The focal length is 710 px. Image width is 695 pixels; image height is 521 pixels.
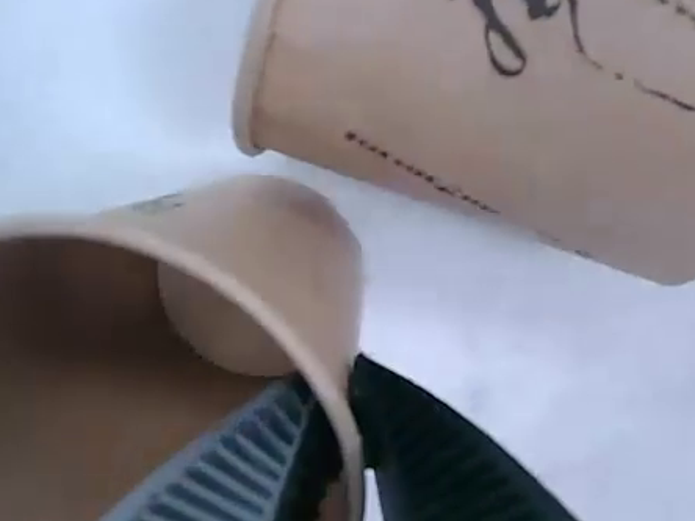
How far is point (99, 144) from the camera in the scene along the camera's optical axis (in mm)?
180

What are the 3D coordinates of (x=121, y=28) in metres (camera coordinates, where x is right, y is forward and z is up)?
(-0.054, 0.171, 0.055)

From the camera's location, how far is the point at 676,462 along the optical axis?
17.9 centimetres

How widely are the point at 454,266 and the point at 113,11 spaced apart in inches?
3.99

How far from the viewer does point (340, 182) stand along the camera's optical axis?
17.2 centimetres

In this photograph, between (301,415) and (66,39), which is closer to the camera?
(301,415)

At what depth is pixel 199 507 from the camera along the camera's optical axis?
0.316 ft

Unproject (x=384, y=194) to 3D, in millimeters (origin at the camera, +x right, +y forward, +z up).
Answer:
(9, 171, 16)

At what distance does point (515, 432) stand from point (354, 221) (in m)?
0.07

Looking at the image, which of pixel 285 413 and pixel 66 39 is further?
pixel 66 39

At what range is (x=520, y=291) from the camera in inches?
6.74

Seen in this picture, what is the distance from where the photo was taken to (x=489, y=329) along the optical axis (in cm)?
17.5

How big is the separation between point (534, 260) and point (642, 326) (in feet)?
0.10

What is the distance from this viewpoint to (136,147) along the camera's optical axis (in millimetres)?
179

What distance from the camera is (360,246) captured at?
174 millimetres

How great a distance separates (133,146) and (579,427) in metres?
0.13

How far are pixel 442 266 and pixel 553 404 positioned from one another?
46 mm

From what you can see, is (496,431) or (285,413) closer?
(285,413)

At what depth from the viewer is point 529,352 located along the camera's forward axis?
17.6cm

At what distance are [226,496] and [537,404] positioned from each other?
10.4 centimetres

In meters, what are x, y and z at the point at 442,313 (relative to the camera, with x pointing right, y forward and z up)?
(0.024, 0.176, -0.013)
